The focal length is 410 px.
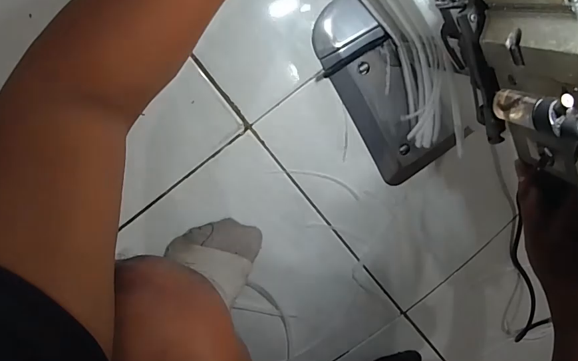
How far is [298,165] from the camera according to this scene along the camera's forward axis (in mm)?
509

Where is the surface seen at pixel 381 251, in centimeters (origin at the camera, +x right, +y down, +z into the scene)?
(13.3, 10.4, 57.6)

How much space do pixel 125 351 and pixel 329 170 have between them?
39.5 centimetres

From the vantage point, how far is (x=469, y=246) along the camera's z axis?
0.623 metres

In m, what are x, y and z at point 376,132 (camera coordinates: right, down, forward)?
(0.113, -0.060, 0.512)

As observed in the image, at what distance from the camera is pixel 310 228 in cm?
54.4

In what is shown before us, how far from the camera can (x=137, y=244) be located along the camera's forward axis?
1.672 feet

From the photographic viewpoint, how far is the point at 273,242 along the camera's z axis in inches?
21.30

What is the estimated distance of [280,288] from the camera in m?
0.567

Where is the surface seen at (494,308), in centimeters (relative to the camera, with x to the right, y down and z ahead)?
(39.4, 25.9, 69.3)

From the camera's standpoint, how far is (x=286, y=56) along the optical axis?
1.501ft

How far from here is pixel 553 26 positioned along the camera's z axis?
0.611ft

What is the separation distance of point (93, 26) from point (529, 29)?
255mm

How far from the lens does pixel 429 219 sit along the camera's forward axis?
57.7cm
